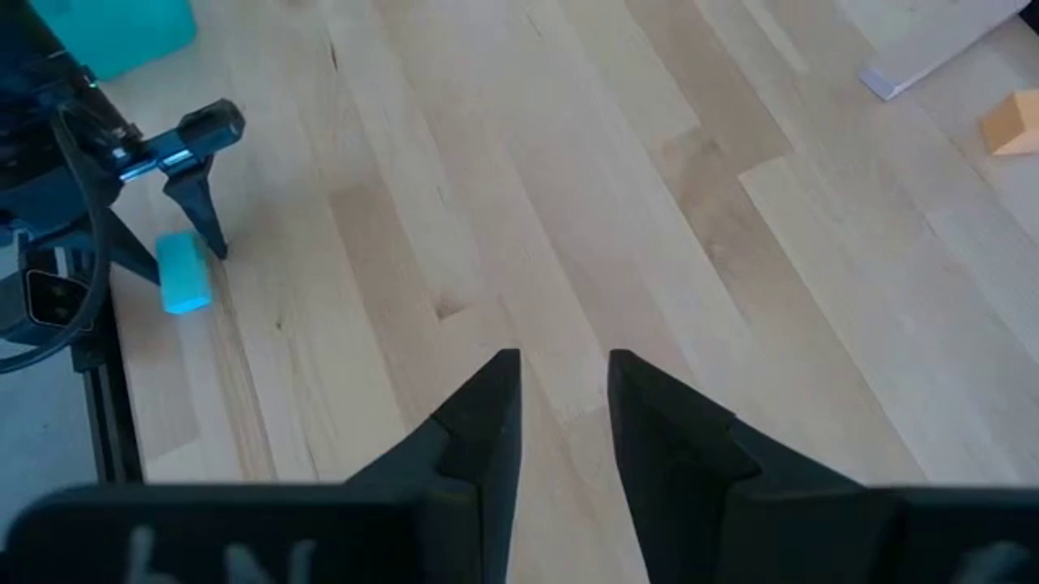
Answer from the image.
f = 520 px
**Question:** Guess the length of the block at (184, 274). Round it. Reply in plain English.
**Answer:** End to end, the block at (184, 274) spans about 0.06m.

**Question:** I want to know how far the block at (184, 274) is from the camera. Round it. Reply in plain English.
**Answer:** Measured from the camera, the block at (184, 274) is 0.38m away.

